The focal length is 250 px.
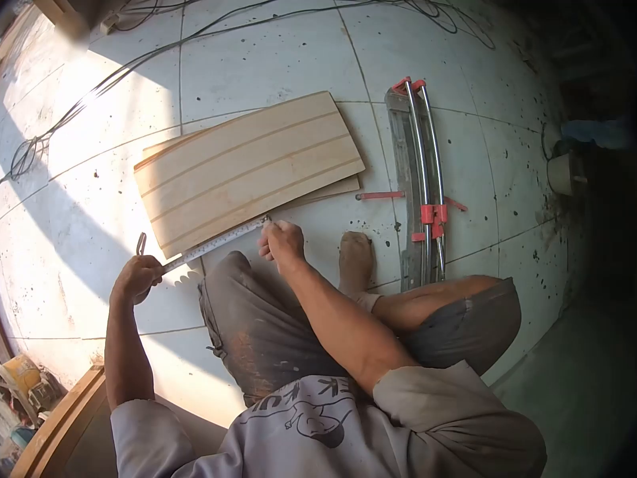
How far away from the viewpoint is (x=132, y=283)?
328 millimetres

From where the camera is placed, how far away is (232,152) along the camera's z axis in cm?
48.0

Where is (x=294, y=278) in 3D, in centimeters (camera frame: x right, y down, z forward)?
(-3.8, 6.4, 39.4)

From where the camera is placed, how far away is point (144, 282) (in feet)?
1.18

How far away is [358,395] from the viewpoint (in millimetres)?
289

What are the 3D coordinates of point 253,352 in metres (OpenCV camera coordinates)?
(-0.115, 0.201, 0.393)

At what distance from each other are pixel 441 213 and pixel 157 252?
731 mm

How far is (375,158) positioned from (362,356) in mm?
497

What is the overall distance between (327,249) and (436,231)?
29.1 centimetres

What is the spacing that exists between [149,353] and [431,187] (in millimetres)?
941

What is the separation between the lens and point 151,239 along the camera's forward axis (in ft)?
1.63

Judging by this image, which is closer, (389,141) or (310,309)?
(310,309)

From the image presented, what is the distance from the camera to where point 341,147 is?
54.1 centimetres

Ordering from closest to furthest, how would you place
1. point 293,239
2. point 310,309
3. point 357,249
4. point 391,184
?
point 310,309, point 293,239, point 357,249, point 391,184

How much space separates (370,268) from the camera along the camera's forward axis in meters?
0.61

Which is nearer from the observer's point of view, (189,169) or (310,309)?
(310,309)

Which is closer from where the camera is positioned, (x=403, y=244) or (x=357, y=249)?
(x=357, y=249)

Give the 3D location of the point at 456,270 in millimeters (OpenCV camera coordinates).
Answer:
(465, 101, 728)

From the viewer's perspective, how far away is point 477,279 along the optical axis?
0.33m

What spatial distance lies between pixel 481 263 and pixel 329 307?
0.71 metres

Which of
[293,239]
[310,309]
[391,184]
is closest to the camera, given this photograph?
[310,309]

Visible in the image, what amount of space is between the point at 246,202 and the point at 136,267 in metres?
0.26

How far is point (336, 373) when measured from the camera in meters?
0.38
